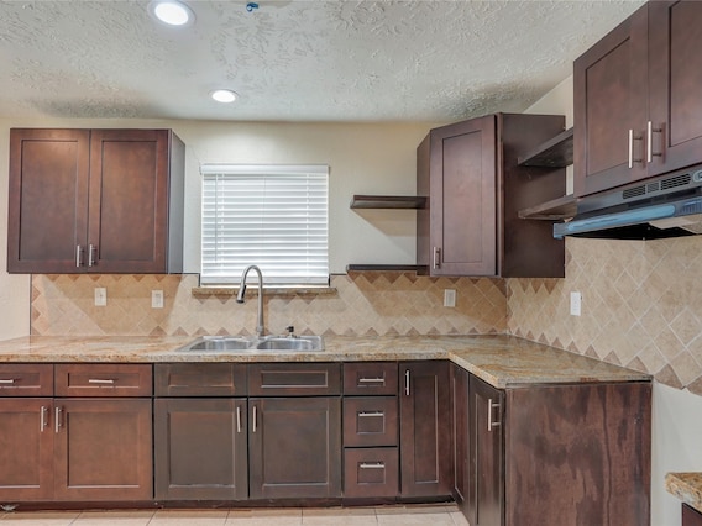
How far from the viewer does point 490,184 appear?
7.93 ft

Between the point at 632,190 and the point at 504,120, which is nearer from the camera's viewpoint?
the point at 632,190

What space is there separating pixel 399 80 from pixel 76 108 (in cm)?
204

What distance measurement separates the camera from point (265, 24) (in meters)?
1.82

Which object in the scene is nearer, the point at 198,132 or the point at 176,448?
the point at 176,448

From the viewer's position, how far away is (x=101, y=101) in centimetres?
261

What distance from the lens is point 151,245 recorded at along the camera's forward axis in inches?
102

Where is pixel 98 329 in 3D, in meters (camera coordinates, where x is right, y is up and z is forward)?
(-1.71, -0.45, 2.88)

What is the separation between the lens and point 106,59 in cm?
210

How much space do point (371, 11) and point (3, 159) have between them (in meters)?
2.66

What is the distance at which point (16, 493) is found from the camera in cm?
223

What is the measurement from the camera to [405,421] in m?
2.39

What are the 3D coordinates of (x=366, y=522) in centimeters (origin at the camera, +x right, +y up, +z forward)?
(8, -137, 229)

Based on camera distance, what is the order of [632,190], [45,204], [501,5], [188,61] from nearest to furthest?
[632,190]
[501,5]
[188,61]
[45,204]

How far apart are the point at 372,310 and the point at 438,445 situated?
96cm

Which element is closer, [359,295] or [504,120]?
[504,120]

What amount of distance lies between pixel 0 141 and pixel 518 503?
366cm

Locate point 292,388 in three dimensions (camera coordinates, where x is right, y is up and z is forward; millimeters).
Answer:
(-321, -681, 2346)

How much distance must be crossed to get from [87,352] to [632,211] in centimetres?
254

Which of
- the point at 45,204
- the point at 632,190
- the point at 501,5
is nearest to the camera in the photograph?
the point at 632,190

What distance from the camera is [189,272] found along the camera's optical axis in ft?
9.66

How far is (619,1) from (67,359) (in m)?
3.01

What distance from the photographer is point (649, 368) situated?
182cm
